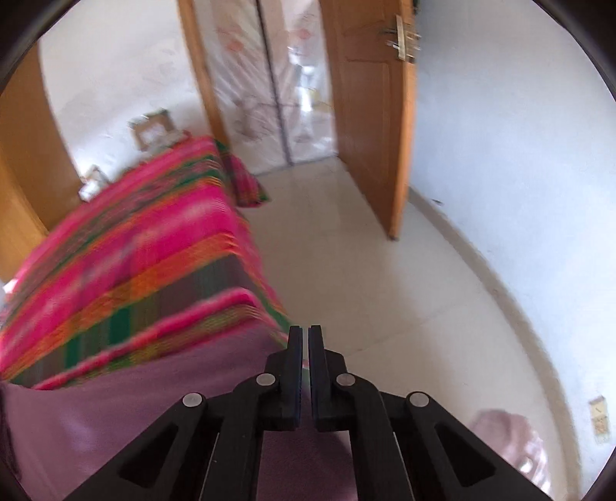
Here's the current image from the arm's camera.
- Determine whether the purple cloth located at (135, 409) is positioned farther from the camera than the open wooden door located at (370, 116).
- nope
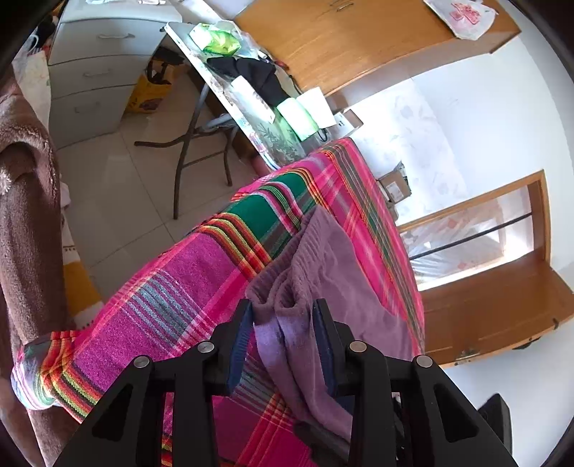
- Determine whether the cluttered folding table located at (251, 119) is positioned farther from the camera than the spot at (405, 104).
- nope
